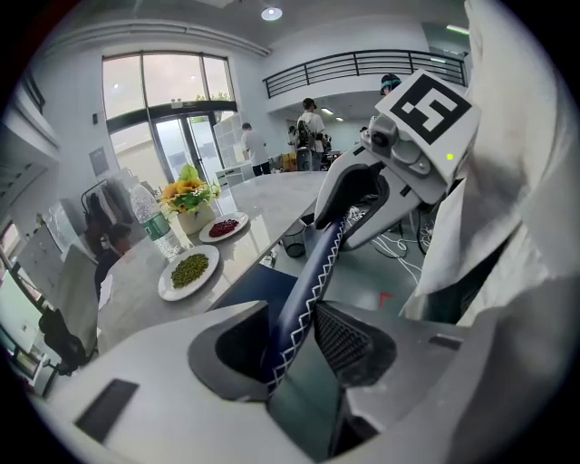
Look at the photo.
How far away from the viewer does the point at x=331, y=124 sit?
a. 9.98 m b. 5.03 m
b.
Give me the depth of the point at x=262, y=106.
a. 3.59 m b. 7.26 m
a.
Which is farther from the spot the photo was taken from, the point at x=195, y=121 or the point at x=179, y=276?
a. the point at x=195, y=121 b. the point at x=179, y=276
a.
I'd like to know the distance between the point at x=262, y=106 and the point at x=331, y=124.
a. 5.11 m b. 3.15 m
b.
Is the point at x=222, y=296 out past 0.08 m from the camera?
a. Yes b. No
a.
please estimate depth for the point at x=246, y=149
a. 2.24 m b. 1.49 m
a.
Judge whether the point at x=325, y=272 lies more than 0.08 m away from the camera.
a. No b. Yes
b.
